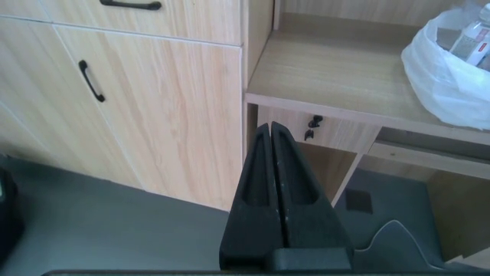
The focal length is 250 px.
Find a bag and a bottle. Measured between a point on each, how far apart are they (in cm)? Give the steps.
Bag: at (449, 83), depth ≈ 42.8 cm
Bottle: at (470, 48), depth ≈ 43.2 cm
Difference in the image plane ≈ 7.1 cm
Depth difference = 43.2 - 42.8 = 0.4 cm
Distance = √(difference in the image plane² + depth difference²) = √(7.1² + 0.4²) = 7.1 cm
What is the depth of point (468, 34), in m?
0.427
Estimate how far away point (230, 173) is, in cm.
72.9
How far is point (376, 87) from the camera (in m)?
0.536
